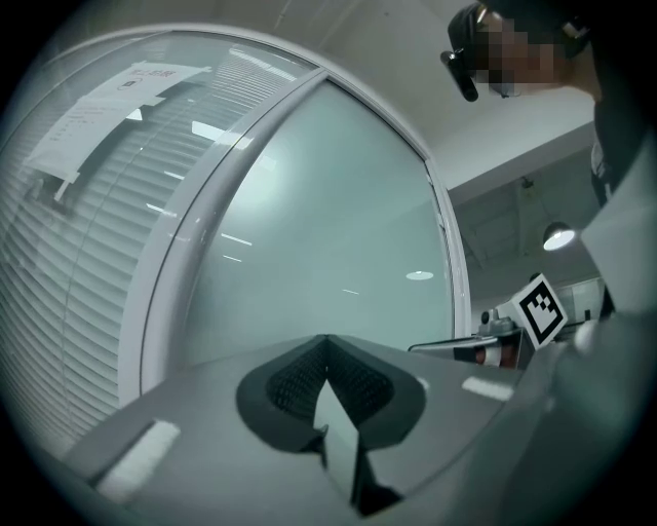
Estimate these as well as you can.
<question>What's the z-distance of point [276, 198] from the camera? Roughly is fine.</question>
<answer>about 10 inches</answer>
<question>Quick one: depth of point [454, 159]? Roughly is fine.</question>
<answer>about 34 inches</answer>
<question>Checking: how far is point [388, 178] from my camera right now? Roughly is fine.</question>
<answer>about 19 inches</answer>
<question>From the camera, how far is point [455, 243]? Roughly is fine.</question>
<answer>about 25 inches</answer>
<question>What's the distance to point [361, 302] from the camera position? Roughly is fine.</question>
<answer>about 12 inches</answer>
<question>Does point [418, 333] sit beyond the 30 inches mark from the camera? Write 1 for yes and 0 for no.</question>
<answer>0</answer>
